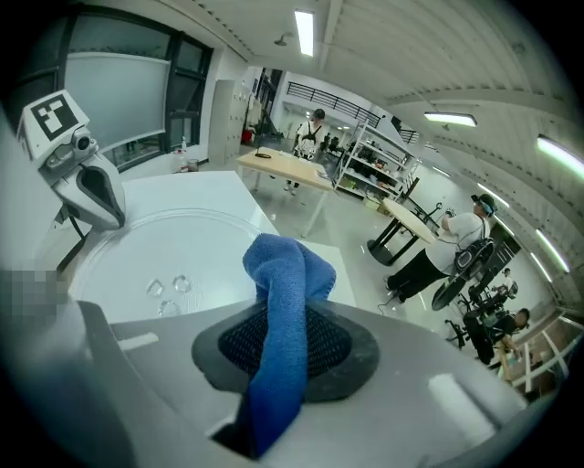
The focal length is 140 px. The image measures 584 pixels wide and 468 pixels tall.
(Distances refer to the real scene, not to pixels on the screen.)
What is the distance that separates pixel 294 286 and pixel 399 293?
2.104 m

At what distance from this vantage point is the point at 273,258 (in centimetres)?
9.7

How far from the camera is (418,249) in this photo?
265.3 cm

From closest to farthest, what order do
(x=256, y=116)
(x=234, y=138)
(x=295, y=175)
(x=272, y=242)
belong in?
(x=272, y=242) < (x=295, y=175) < (x=234, y=138) < (x=256, y=116)

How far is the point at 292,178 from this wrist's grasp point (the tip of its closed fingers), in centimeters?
130.1

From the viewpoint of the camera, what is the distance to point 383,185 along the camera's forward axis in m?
3.429

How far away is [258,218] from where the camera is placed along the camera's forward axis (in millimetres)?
227

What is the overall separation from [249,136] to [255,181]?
2254mm

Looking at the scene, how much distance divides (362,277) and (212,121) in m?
3.899

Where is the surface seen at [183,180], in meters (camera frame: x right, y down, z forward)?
(-0.235, -0.106, 0.247)

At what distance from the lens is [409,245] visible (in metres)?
1.589

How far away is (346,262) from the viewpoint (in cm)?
170.4

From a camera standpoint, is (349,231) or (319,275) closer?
(319,275)

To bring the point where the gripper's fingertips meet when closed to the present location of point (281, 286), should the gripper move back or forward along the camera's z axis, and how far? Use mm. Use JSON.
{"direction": "back", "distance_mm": 27}

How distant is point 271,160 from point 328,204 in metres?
1.699

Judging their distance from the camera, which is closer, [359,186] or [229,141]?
[229,141]

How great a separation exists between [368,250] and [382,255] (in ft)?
0.848

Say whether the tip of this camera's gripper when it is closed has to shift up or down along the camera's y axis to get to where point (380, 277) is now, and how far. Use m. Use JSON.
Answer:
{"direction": "down", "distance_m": 0.624}

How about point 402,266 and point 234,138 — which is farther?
point 234,138

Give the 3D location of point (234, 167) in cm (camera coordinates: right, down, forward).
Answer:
(-125.8, -137.4, 280.1)

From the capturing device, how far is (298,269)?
9.1 cm

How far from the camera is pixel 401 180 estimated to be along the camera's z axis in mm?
3237

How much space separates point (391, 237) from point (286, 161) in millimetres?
2016

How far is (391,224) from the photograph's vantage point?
1651 mm

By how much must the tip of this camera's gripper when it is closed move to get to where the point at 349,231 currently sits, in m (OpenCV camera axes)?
(1.008, -0.008, 2.157)

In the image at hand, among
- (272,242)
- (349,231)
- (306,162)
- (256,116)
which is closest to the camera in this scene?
(272,242)

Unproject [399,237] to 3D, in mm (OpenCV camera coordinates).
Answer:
(2547, 192, 2741)
